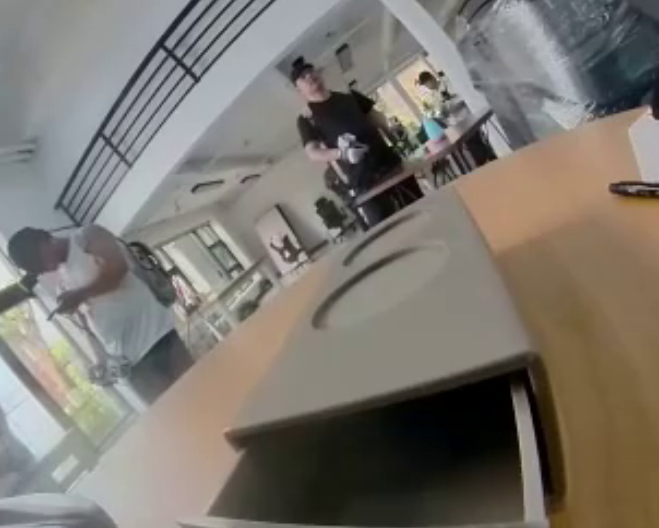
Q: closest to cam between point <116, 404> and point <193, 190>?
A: Point <116, 404> sits closer.
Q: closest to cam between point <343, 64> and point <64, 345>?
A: Point <64, 345> sits closer.
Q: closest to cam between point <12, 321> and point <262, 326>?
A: Point <262, 326> sits closer.
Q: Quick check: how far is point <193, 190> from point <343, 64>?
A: The distance is about 3.8 metres.
